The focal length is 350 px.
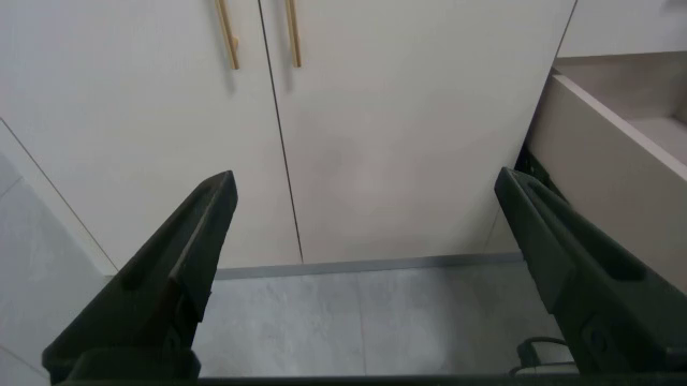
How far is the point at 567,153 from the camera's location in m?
0.527

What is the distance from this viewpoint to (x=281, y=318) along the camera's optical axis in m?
0.808

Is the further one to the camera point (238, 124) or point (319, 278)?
point (319, 278)

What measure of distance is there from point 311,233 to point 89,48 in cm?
46.0

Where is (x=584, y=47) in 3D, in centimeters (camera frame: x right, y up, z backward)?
(34.7, 21.5, -49.6)

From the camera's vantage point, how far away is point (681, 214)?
357 mm

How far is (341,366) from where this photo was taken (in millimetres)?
727

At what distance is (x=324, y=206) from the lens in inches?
26.28

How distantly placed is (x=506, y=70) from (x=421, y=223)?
1.076 ft

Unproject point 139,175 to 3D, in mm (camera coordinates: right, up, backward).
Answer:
(-339, 38, -583)

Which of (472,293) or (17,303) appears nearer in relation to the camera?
(17,303)

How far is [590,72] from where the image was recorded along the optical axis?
619 mm

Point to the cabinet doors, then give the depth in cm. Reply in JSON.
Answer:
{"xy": [354, 128], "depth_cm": 55.6}

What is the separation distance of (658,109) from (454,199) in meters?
0.447

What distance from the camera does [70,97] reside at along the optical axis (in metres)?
0.485

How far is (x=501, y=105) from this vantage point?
1.802 feet

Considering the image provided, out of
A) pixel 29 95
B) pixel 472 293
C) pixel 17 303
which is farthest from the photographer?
pixel 472 293

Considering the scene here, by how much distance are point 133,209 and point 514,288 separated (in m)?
0.846
